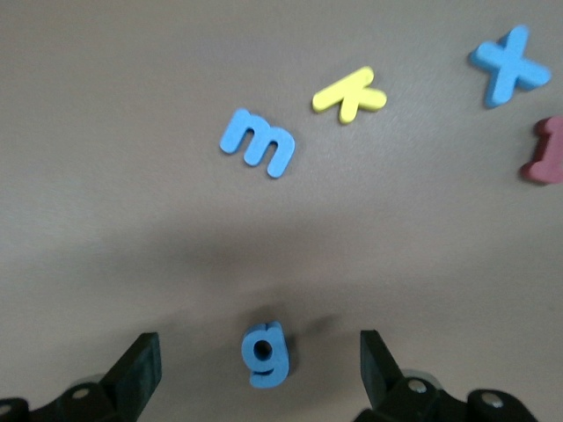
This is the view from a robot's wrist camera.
[request] What distance is there between the spot at pixel (486, 192) and the spot at pixel (106, 236)?
[1] 0.207 metres
[2] 0.058 metres
[3] 0.110 metres
[reply] 1
[request] Guess how far the spot at pixel (216, 67) is from the lens.
[1] 0.495 metres
[2] 0.823 metres
[3] 0.180 metres
[4] 0.298 metres
[reply] 3
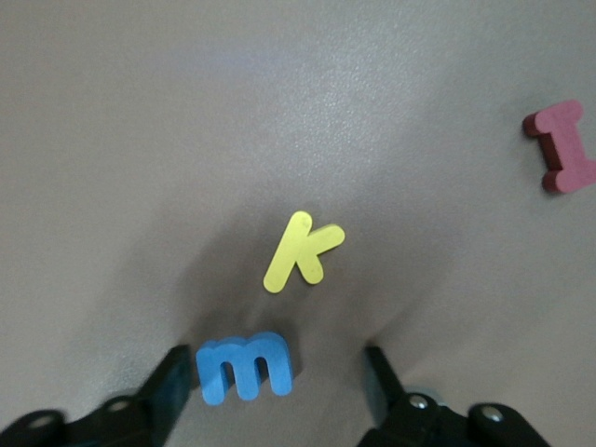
[request] What distance is there between the spot at pixel (515, 272) and the spot at pixel (543, 352)?
[1] 0.035 metres
[2] 0.018 metres
[reply] 1
[request] Guess how far the spot at pixel (260, 399) is from the lens.
[1] 0.150 metres
[2] 0.312 metres
[reply] 1
